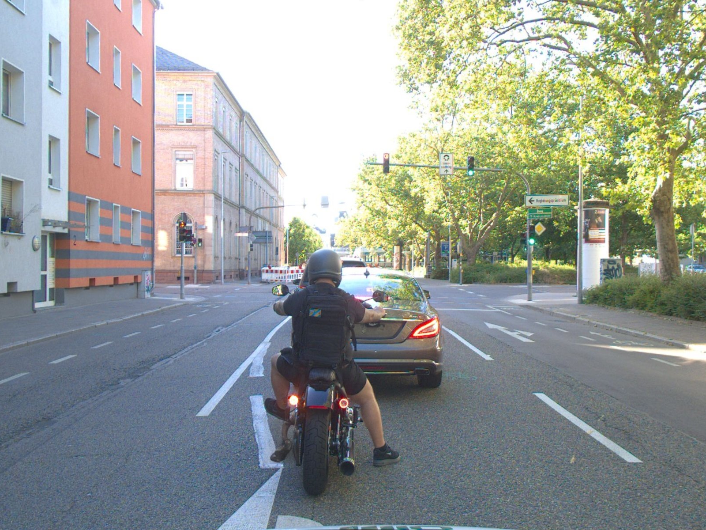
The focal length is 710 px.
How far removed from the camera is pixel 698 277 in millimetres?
18210

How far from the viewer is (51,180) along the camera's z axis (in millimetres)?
21265

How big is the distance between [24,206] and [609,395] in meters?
15.8

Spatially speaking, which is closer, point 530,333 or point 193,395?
point 193,395

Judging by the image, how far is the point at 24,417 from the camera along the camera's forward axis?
7361mm

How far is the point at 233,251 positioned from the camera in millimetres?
57135

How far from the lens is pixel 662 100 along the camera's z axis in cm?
1759

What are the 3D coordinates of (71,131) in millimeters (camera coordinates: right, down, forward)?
(-8654, -3892, 21928)

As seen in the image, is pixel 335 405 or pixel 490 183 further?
pixel 490 183

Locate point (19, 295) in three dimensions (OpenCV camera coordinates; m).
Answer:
(-8.77, 0.75, 18.78)

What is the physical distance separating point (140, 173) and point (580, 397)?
24.6 meters

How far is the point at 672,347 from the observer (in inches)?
552

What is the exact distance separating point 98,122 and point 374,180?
52.2 metres

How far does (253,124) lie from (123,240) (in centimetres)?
3891

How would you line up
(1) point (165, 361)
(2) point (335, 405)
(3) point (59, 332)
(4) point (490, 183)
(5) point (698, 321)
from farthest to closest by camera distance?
(4) point (490, 183)
(5) point (698, 321)
(3) point (59, 332)
(1) point (165, 361)
(2) point (335, 405)

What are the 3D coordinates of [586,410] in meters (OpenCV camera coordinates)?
(2.50, 1.49, 7.61)

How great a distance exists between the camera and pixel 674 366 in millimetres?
11194

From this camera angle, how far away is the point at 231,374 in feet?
32.8

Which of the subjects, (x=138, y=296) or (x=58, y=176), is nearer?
(x=58, y=176)

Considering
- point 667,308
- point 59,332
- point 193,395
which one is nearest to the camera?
point 193,395

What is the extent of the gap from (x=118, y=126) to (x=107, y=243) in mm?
4311

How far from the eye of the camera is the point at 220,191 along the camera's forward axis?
168ft

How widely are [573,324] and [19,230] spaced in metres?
14.8
